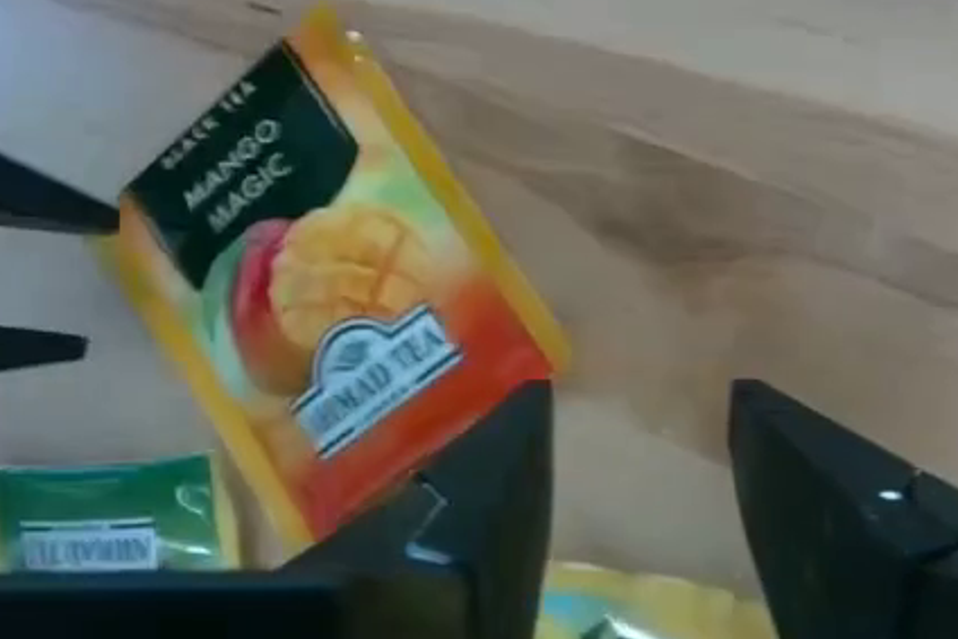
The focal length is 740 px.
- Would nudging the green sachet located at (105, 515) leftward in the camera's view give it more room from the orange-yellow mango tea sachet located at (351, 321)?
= yes
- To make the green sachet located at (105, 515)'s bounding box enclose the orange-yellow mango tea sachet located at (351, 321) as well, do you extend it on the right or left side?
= right
